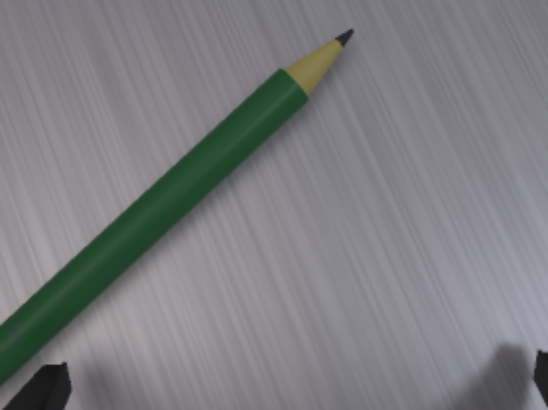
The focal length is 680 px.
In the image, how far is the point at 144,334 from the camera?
0.14m

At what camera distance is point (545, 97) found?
137 millimetres

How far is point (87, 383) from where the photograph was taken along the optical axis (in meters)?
0.13

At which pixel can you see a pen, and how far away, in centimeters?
[125,241], 12.9 centimeters

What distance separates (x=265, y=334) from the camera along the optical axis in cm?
13.3

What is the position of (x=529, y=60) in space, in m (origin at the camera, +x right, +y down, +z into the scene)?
(0.052, -0.029, 0.138)

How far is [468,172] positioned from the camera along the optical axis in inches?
5.33

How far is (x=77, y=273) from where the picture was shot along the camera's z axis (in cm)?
12.8

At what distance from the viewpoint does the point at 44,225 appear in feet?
0.46

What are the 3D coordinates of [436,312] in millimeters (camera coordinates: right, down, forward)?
(31, 21, 132)

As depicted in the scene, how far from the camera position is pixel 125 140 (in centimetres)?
14.0
